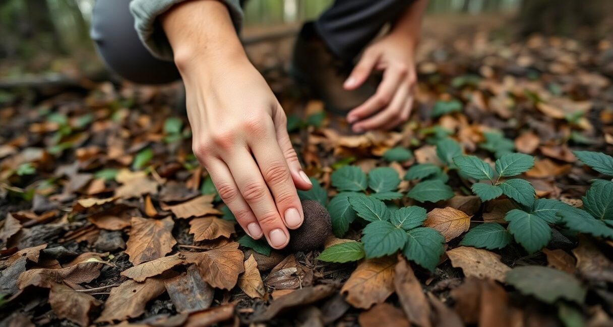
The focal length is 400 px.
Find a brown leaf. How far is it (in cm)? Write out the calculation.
Pixel: (295, 301)
Endpoints: (253, 319), (332, 286)
Span in pixels = √((332 - 253)² + (319 - 286)²) = 86 px
Real span ≈ 6.8 cm
Distance from the camera = focal length · real span / span in pixels = 400 · 6.8 / 86 = 31.6 cm
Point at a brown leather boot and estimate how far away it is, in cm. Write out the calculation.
Pixel: (325, 73)
Endpoints: (296, 39), (356, 106)
Span in pixels = √((356 - 296)² + (106 - 39)²) = 90 px
Real span ≈ 14.9 cm
Distance from the camera = focal length · real span / span in pixels = 400 · 14.9 / 90 = 66.2 cm
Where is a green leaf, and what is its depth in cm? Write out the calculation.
Pixel: (546, 283)
Endpoints: (506, 274), (585, 293)
Span in pixels = √((585 - 506)² + (293 - 274)²) = 81 px
Real span ≈ 5.7 cm
Distance from the camera = focal length · real span / span in pixels = 400 · 5.7 / 81 = 28.1 cm
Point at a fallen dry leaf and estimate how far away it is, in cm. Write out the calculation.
Pixel: (130, 299)
Endpoints: (95, 321), (162, 281)
Span in pixels = √((162 - 95)² + (321 - 281)²) = 78 px
Real span ≈ 6.6 cm
Distance from the camera = focal length · real span / span in pixels = 400 · 6.6 / 78 = 33.8 cm
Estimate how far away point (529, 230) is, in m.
0.316
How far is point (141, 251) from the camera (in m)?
0.387
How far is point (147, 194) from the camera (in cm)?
48.6
